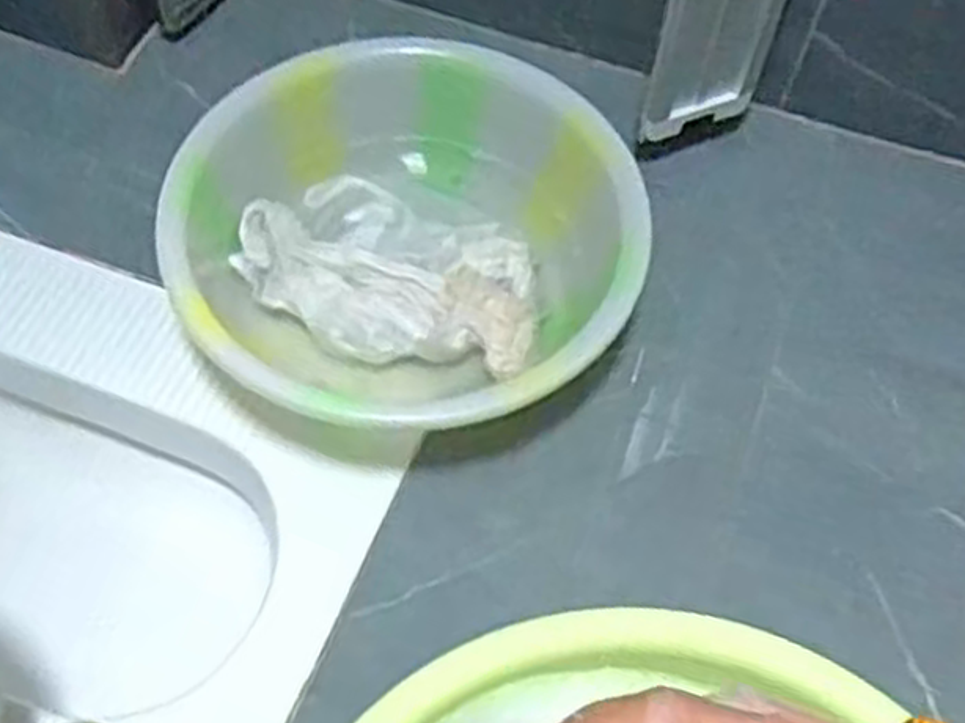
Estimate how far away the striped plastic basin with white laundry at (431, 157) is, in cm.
85.9
